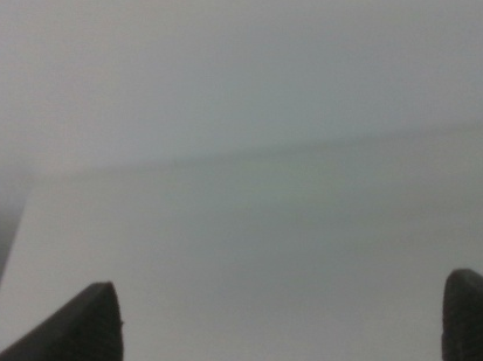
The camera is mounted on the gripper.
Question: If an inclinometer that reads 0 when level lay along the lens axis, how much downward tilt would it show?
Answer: roughly 39°

